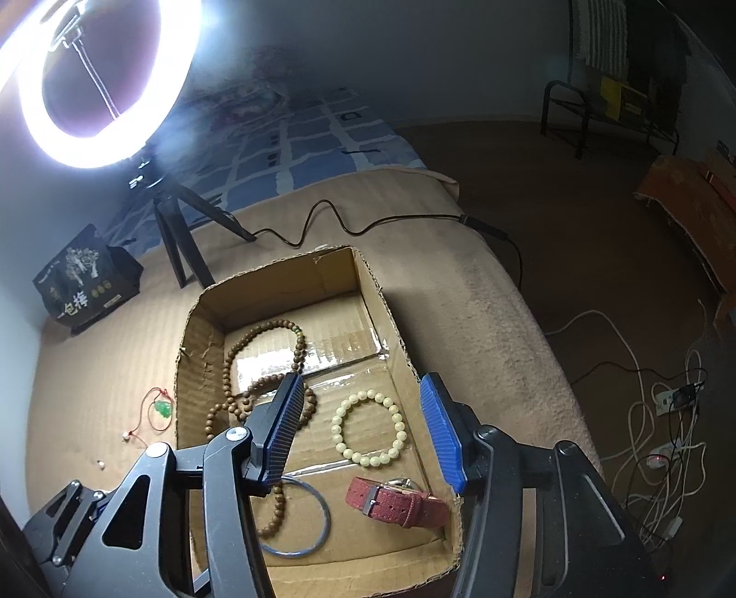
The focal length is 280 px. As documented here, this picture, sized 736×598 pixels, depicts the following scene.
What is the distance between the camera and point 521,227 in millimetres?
775

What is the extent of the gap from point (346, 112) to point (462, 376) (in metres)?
0.874

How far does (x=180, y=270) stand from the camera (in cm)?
34.0

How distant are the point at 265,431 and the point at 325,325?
0.626ft

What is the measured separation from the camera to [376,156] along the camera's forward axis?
50.0 cm

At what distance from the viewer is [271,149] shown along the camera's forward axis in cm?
64.0

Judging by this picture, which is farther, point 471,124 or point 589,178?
point 471,124

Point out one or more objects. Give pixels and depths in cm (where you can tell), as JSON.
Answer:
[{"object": "cream bracelet", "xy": [368, 394]}, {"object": "ring light", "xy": [101, 83]}, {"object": "watch", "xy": [396, 504], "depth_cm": 12.3}]

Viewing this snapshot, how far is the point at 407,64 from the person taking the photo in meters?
1.062

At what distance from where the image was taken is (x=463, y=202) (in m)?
0.881

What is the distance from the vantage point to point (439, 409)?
0.288ft

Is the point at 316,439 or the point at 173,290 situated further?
the point at 173,290

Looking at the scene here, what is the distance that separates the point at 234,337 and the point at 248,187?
0.391 m

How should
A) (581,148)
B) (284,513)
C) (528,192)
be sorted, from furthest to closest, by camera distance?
(581,148) → (528,192) → (284,513)

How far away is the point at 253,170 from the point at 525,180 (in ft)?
3.282

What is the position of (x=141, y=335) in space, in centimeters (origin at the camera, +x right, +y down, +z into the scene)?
(-32.1, 4.3, 31.6)

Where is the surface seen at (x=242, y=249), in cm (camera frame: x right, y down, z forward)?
(-17.3, -8.1, 37.7)

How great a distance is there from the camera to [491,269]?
292 mm
